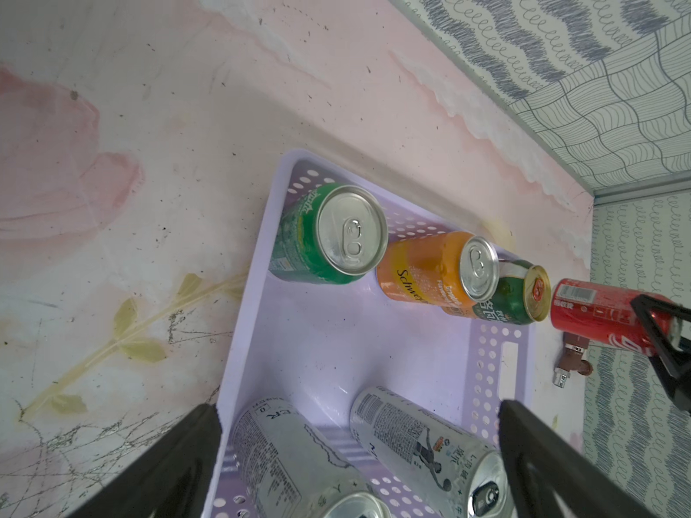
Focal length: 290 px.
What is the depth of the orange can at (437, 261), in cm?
24.9
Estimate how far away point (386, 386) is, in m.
0.332
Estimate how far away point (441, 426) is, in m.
0.231
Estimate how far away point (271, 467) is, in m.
0.175
